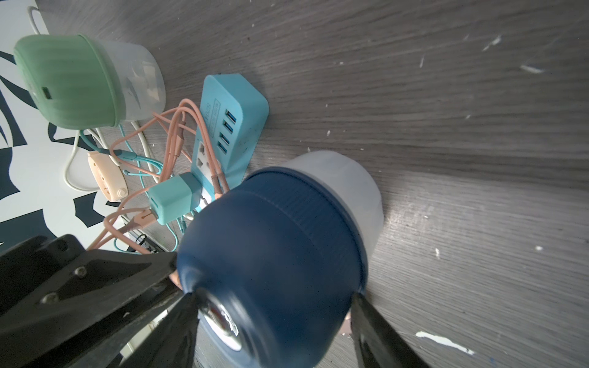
1. Lateral shift needed to align the end effector with the teal USB hub at 235,109?
[A] left 0.04 m [B] right 0.04 m
[A] left 0.04 m
2. How far is the teal USB hub at 235,109 from me, looking through this camera?
[A] 0.10 m [B] 0.06 m [C] 0.16 m [D] 0.04 m
[C] 0.16 m
3. gap between jaw tips and the mint green grinder at 70,82?
[A] 0.26 m [B] 0.70 m [C] 0.43 m
[A] 0.26 m
4. Which vertical way does the arm shift, in its camera's picture, to aim straight at the teal USB hub at 235,109?
[A] up [B] down
[A] up
